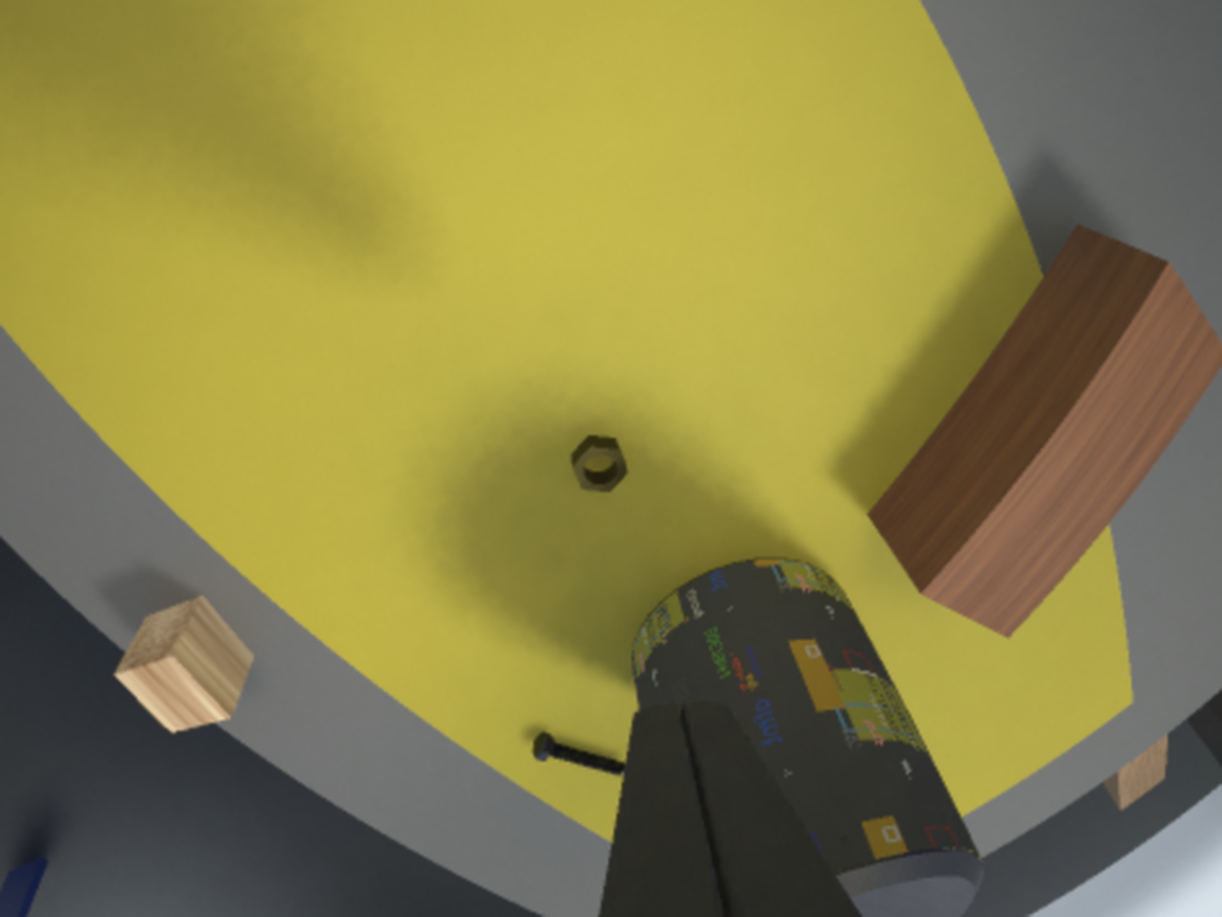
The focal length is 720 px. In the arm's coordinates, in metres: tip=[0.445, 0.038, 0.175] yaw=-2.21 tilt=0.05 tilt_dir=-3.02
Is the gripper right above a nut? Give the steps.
Nut: pixel (599, 477)
Going straight down, the gripper lands at: (612, 428)
Error right in the picture ≈ -0.003 m
Error up in the picture ≈ -0.012 m
Picture right, in the arm's axes = (cos(yaw), sin(yaw)) = (cos(-2.21), sin(-2.21)) = (-0.597, -0.803)
Picture up, in the arm's axes = (-sin(yaw), cos(yaw)) = (0.803, -0.597)
Move = error right * picture right + error up * picture up = -0.003 * (-0.597, -0.803) + (-0.012) * (0.803, -0.597) = (-0.008, 0.010) m
New position = tip + move = (0.445, 0.038) + (-0.008, 0.010) = (0.437, 0.048) m
Length of the move = sqrt((-0.008)^2 + 0.010^2) = 0.013 m
Lined up (within 0.02 m)? 0.013 < 0.02, so yes
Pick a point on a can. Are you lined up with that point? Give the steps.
Can: pixel (819, 734)
Going straight down, the gripper lands at: (612, 428)
Error right in the picture ≈ 0.041 m
Error up in the picture ≈ -0.043 m
Picture right, in the arm's axes = (cos(yaw), sin(yaw)) = (cos(-2.21), sin(-2.21)) = (-0.597, -0.803)
Picture up, in the arm's axes = (-sin(yaw), cos(yaw)) = (0.803, -0.597)
Move = error right * picture right + error up * picture up = 0.041 * (-0.597, -0.803) + (-0.043) * (0.803, -0.597) = (-0.059, -0.007) m
New position = tip + move = (0.445, 0.038) + (-0.059, -0.007) = (0.386, 0.031) m
Length of the move = sqrt((-0.059)^2 + (-0.007)^2) = 0.059 m
Lined up (within 0.02 m)? 0.059 >= 0.02, so no
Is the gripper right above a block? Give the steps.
Block: pixel (1052, 433)
Going straight down, the gripper lands at: (612, 428)
Error right in the picture ≈ 0.107 m
Error up in the picture ≈ 0.014 m
Picture right, in the arm's axes = (cos(yaw), sin(yaw)) = (cos(-2.21), sin(-2.21)) = (-0.597, -0.803)
Picture up, in the arm's axes = (-sin(yaw), cos(yaw)) = (0.803, -0.597)
Move = error right * picture right + error up * picture up = 0.107 * (-0.597, -0.803) + 0.014 * (0.803, -0.597) = (-0.053, -0.094) m
New position = tip + move = (0.445, 0.038) + (-0.053, -0.094) = (0.392, -0.056) m
Length of the move = sqrt((-0.053)^2 + (-0.094)^2) = 0.108 m
Lined up (within 0.02 m)? 0.108 >= 0.02, so no
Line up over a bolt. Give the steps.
Bolt: pixel (576, 755)
Going straight down, the gripper lands at: (612, 428)
Error right in the picture ≈ -0.011 m
Error up in the picture ≈ -0.128 m
Picture right, in the arm's axes = (cos(yaw), sin(yaw)) = (cos(-2.21), sin(-2.21)) = (-0.597, -0.803)
Picture up, in the arm's axes = (-sin(yaw), cos(yaw)) = (0.803, -0.597)
Move = error right * picture right + error up * picture up = -0.011 * (-0.597, -0.803) + (-0.128) * (0.803, -0.597) = (-0.096, 0.085) m
New position = tip + move = (0.445, 0.038) + (-0.096, 0.085) = (0.349, 0.123) m
Length of the move = sqrt((-0.096)^2 + 0.085^2) = 0.128 m
Lined up already (within 0.02 m)? 0.128 >= 0.02, so no
